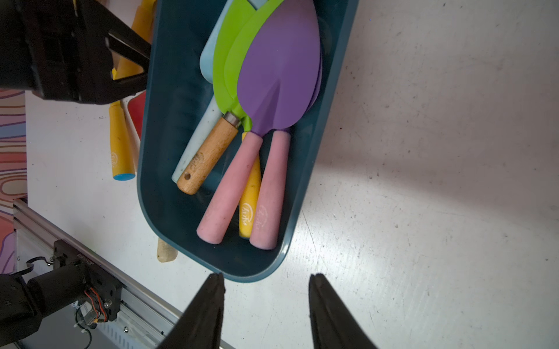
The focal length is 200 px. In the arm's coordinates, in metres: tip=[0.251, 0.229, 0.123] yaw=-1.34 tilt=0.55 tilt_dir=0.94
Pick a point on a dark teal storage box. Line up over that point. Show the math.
Dark teal storage box: pixel (169, 121)
Going straight down, the gripper lands at: (313, 221)
Gap right in the picture ≈ -0.145 m
Gap up in the picture ≈ 0.095 m
Picture right, in the arm's axes = (cos(yaw), sin(yaw)) = (cos(-1.34), sin(-1.34)) = (0.229, -0.973)
Picture up, in the arm's axes = (-sin(yaw), cos(yaw)) = (0.973, 0.229)
Move = gap right · picture right + gap up · picture up = -0.145 · (0.229, -0.973) + 0.095 · (0.973, 0.229) = (0.059, 0.163) m
New position = tip + move = (0.251, 0.229) + (0.059, 0.163) = (0.310, 0.392) m
Distance to move = √(0.059² + 0.163²) = 0.173 m
Lined up before the move (within 0.02 m)? 0.173 ≥ 0.02, so no
